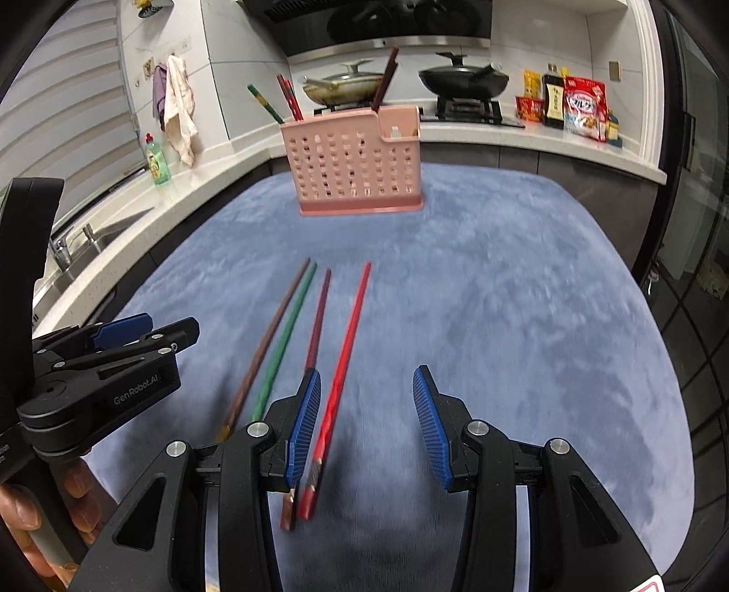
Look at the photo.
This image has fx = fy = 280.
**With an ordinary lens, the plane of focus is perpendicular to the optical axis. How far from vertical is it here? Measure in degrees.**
42

